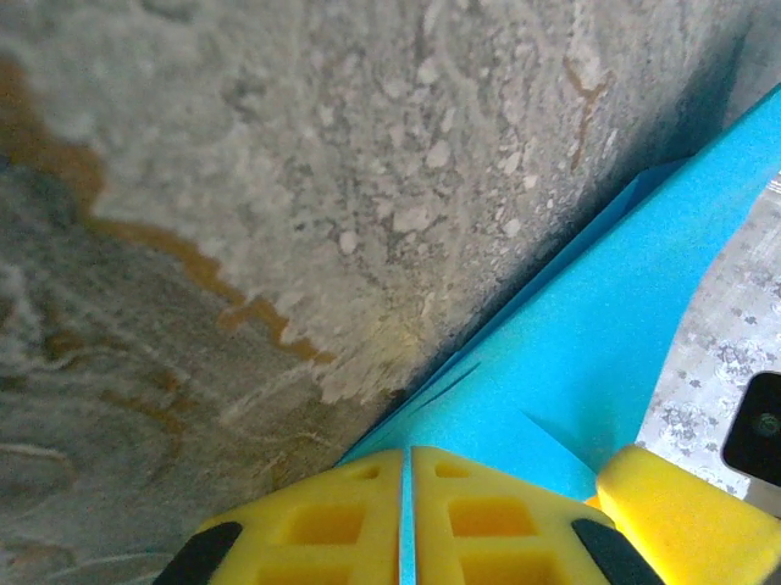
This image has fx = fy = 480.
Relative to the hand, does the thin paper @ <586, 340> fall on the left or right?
Hmm, right.
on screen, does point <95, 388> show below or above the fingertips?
In the picture, point <95, 388> is above the fingertips.
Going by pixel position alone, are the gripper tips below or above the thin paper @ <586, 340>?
The gripper tips appear below the thin paper @ <586, 340> in the 2D image.
